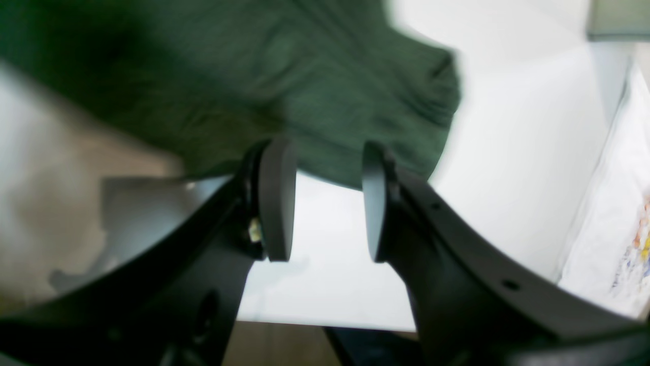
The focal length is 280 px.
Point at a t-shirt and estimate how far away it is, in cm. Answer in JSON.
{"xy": [305, 77], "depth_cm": 20.6}
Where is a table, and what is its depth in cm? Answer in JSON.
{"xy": [507, 177], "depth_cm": 30.8}
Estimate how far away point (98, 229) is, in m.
0.17
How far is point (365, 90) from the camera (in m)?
0.23
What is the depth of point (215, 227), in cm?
7.1
